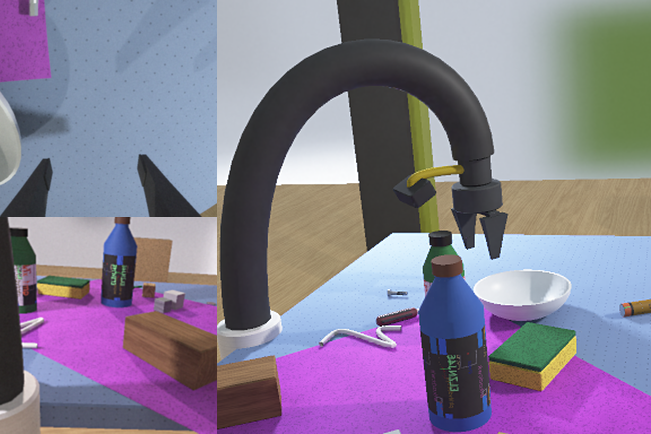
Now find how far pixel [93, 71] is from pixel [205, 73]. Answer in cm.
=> 10.8 cm.
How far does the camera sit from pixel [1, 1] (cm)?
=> 12.8 cm.
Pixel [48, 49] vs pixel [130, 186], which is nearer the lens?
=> Pixel [48, 49].
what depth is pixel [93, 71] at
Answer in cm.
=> 16.5 cm.
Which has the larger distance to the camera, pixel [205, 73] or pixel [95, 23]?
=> Pixel [205, 73].
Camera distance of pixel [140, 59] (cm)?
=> 16.5 cm.
